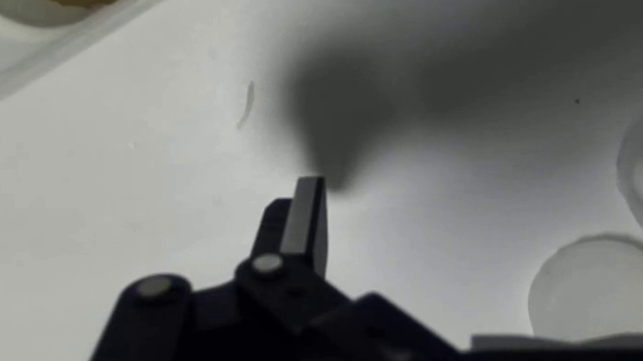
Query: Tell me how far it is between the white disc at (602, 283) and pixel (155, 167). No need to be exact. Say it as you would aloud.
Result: five inches
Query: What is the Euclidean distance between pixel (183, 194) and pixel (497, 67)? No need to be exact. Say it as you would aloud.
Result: four inches
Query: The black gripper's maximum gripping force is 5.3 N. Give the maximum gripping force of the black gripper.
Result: 5.3 N
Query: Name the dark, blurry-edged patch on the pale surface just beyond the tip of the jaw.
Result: a shadow
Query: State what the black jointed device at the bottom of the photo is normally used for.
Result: gripping and picking up objects
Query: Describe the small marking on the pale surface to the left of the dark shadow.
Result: a short, thin, curved grey line
